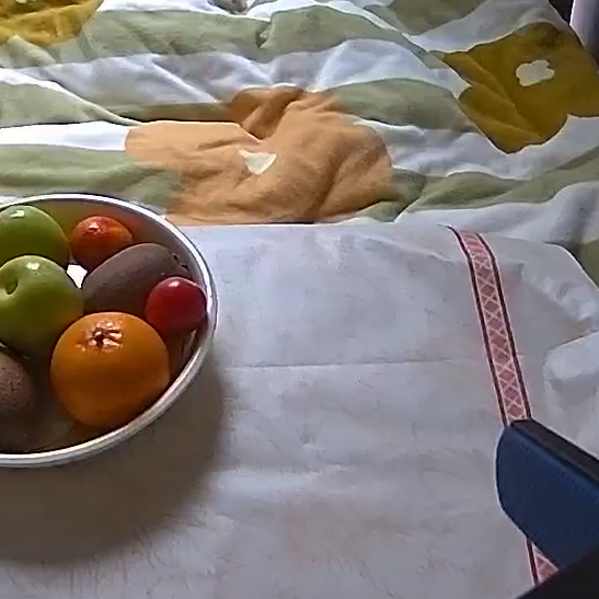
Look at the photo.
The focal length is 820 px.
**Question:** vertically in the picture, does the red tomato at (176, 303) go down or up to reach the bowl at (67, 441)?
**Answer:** Down.

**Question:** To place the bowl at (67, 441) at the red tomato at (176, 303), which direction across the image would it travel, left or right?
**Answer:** Right.

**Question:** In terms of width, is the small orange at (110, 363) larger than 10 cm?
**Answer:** No.

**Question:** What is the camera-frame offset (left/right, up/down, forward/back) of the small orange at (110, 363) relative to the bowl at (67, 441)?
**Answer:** 2.7 cm right / 4.6 cm up / 1.9 cm back.

